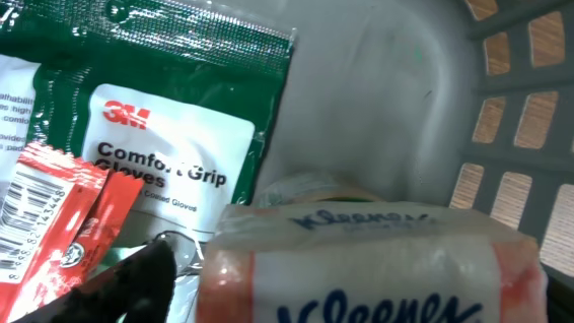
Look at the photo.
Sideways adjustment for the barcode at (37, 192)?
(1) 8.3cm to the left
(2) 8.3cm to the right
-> 1
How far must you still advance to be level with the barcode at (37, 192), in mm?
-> 8mm.
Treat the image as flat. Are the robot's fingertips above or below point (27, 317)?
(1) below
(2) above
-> 2
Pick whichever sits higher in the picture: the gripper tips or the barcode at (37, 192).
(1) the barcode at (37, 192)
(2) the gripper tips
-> 1
